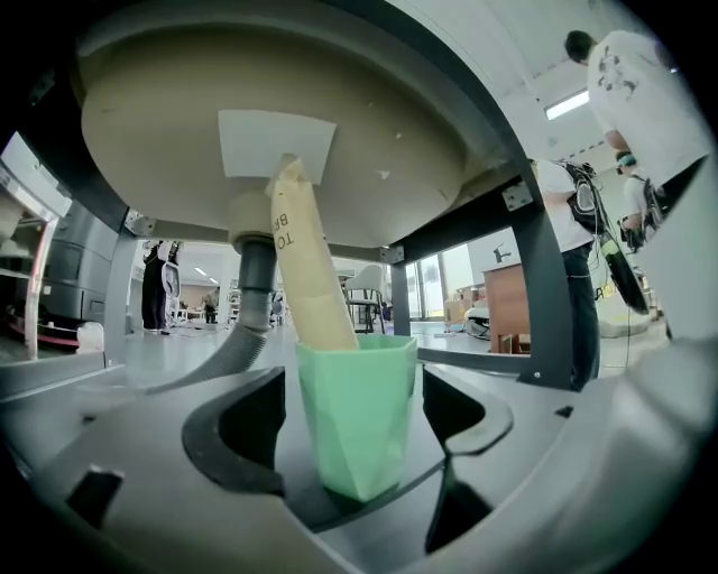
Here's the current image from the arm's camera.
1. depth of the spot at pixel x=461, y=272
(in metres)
3.966 m
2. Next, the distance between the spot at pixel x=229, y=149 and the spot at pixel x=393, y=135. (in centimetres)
12.9 cm
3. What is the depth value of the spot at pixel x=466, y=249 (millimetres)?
3866 mm
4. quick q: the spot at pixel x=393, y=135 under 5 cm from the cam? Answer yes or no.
No
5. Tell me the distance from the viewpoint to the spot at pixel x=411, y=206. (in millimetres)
200 mm
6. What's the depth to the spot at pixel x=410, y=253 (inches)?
17.4 in
